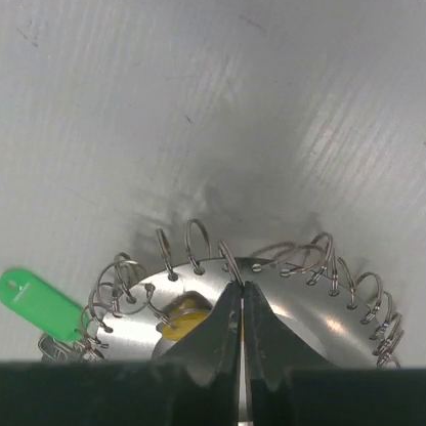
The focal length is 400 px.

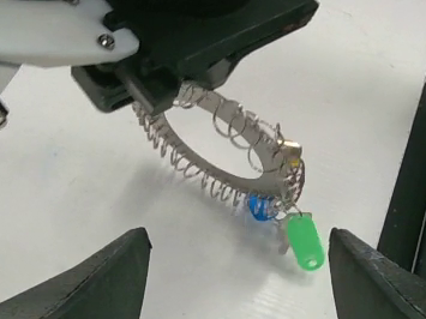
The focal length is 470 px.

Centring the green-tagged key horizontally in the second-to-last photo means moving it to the right.
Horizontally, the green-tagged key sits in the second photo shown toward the right.
